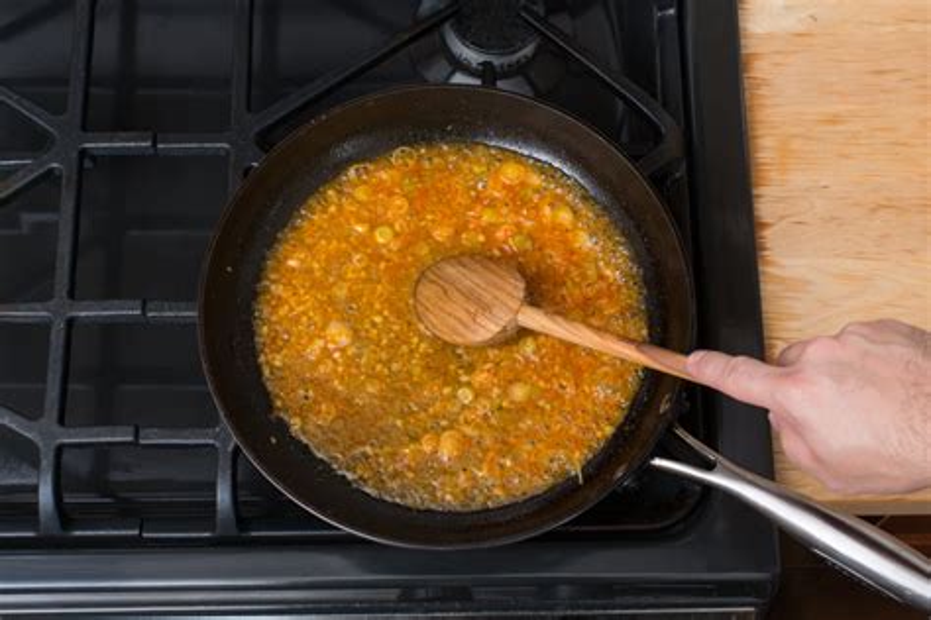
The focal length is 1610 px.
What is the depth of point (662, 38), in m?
1.093
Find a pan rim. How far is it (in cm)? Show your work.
Pixel: (319, 509)
Edge pixels: (201, 269), (672, 395)
Span in the image = √((672 − 201)² + (395 − 269)²) = 488 px
Physical span ≈ 28.4 cm
Distance from the camera = focal length × physical span ÷ span in the image = 1610 × 28.4 ÷ 488 = 93.7 cm
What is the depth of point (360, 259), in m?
1.020
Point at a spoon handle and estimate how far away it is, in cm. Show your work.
Pixel: (603, 342)
Edge pixels: (517, 312), (694, 377)
Span in the image = √((694 − 517)² + (377 − 312)²) = 189 px
Physical span ≈ 10.9 cm
Distance from the camera = focal length × physical span ÷ span in the image = 1610 × 10.9 ÷ 189 = 92.9 cm
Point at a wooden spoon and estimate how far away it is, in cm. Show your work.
Pixel: (505, 310)
Edge pixels: (415, 285), (694, 377)
Span in the image = √((694 − 415)² + (377 − 285)²) = 294 px
Physical span ≈ 17.7 cm
Distance from the camera = focal length × physical span ÷ span in the image = 1610 × 17.7 ÷ 294 = 96.9 cm
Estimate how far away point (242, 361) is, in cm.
99.7
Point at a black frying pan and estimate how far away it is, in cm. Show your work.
Pixel: (419, 128)
Edge pixels: (224, 216), (884, 558)
Span in the image = √((884 − 224)² + (558 − 216)²) = 743 px
Physical span ≈ 46.5 cm
Distance from the camera = focal length × physical span ÷ span in the image = 1610 × 46.5 ÷ 743 = 100.8 cm
